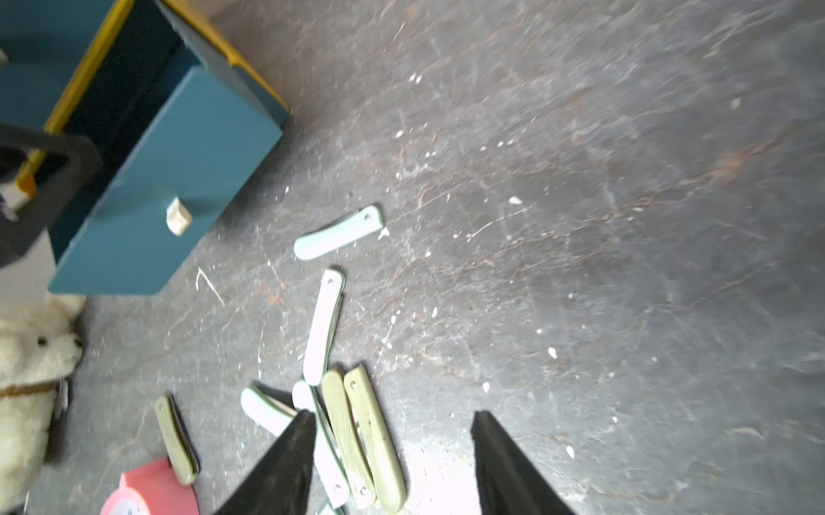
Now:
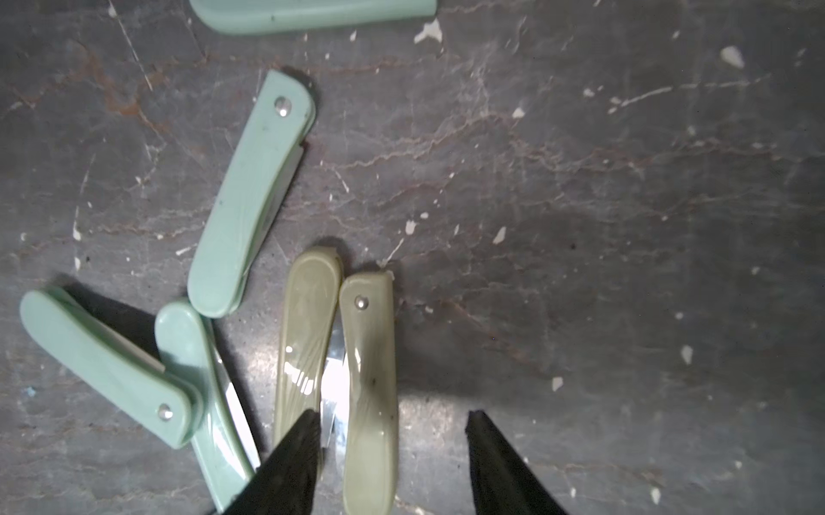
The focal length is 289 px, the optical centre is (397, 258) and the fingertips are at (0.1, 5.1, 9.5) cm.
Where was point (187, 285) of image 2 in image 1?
[303, 373]
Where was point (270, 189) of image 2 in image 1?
[331, 318]
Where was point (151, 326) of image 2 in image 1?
[290, 397]
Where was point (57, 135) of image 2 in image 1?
[251, 318]
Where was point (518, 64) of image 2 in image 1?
[422, 234]
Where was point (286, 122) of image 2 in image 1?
[333, 288]
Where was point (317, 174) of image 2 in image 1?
[350, 306]
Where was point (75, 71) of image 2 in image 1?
[257, 289]
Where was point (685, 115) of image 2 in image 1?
[503, 232]
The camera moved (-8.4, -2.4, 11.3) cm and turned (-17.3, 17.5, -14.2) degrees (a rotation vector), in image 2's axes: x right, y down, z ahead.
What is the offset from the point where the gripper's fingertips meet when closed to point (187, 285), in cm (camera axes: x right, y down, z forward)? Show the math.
Match in image 1: (303, 373)
Lens distortion: small, but non-square pixels can throw off triangulation
Depth ≈ 11.9 cm
Right of the camera = (x − centre x) × depth ÷ focal length = (187 − 397) × 11.9 ÷ 289 = -8.6 cm
Down from the camera = (y − centre y) × depth ÷ focal length = (285 − 258) × 11.9 ÷ 289 = 1.1 cm
From the fingertips = (right, down, depth) − fingertips = (-8.6, 1.1, 11.9) − (0.1, 5.1, 9.5) = (-8.7, -4.0, 2.4) cm
Would closing now pinch that exact spot? no
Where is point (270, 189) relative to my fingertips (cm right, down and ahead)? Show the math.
Match in image 1: (331, 318)
Lens distortion: small
With the camera's turn undone = (331, 318) rotated by (17.3, -17.5, 14.2) degrees = (226, 200)
Disparity in x = 226 − 270 = -44 px
Pixels from centre = 226 − 397 = -171 px
Depth = (focal length × move right − pixels from centre × move ahead) ÷ disparity = (289 × (-8.4) − (-171) × 11.3) ÷ (-44) = (-2427.6 − (-1932.3)) ÷ (-44) = -495.3 ÷ (-44) = 11.3 cm
Right of the camera ≈ -5.0 cm
Down from the camera ≈ -2.5 cm
From the fingertips = (right, down, depth) − fingertips = (-5.0, -2.5, 11.3) − (0.1, 5.1, 9.5) = (-5.1, -7.6, 1.8) cm
Would closing now pinch that exact spot? no
